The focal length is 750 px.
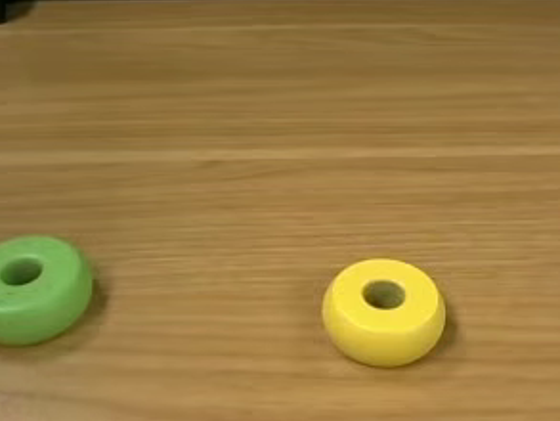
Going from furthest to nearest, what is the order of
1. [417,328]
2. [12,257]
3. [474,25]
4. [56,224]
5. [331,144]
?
1. [474,25]
2. [331,144]
3. [56,224]
4. [12,257]
5. [417,328]

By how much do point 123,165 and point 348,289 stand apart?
170 millimetres

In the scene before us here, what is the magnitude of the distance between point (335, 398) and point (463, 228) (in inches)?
4.86

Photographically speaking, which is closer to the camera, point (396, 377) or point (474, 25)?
point (396, 377)

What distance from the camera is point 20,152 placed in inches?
16.70

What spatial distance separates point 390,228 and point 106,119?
192 mm

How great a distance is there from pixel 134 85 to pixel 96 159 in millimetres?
88

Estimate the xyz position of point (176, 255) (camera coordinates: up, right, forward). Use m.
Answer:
(-0.021, -0.048, 0.350)

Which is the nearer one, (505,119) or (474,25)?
(505,119)

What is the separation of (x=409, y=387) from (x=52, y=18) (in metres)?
0.427

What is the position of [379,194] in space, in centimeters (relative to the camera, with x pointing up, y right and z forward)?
(0.8, 5.2, 38.6)

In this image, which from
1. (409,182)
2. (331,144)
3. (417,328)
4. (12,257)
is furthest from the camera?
(331,144)

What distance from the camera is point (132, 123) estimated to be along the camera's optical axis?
1.463 ft

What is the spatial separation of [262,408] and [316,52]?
1.010 ft

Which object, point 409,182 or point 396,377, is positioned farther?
point 409,182

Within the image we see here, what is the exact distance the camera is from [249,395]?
284mm

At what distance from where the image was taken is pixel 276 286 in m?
0.331

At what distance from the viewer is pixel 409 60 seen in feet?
1.671

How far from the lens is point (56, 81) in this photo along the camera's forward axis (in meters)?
0.491

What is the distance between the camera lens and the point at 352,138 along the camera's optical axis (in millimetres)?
428

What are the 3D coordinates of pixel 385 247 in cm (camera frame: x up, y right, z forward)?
(-1.8, 5.0, 35.1)

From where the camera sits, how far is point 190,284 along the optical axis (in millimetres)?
333

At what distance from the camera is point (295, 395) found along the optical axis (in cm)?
28.3
